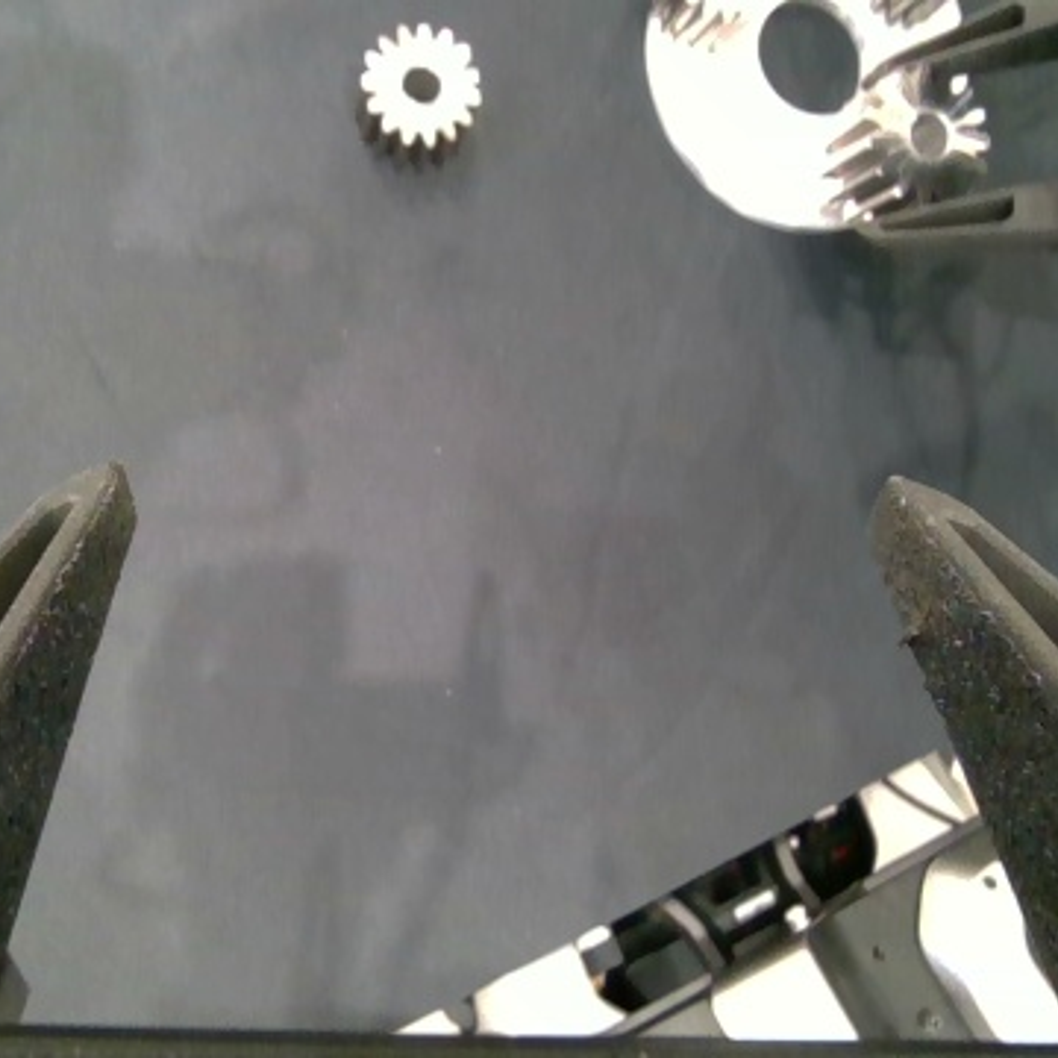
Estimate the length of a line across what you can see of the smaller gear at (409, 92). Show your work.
True size ≈ 4.2 cm
Endpoints: (362, 92), (480, 92)
Apparent size = 480 - 362 = 118 px
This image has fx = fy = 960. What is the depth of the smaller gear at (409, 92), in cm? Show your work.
Depth = focal length · true size / apparent size = 960 · 4.2 / 118 = 34.2 cm
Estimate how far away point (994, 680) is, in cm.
9.7
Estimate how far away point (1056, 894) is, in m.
0.09
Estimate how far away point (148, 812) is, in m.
0.34
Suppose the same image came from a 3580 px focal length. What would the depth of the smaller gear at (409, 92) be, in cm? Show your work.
Depth = focal length · true size / apparent size = 3580 · 4.2 / 118 = 127.4 cm
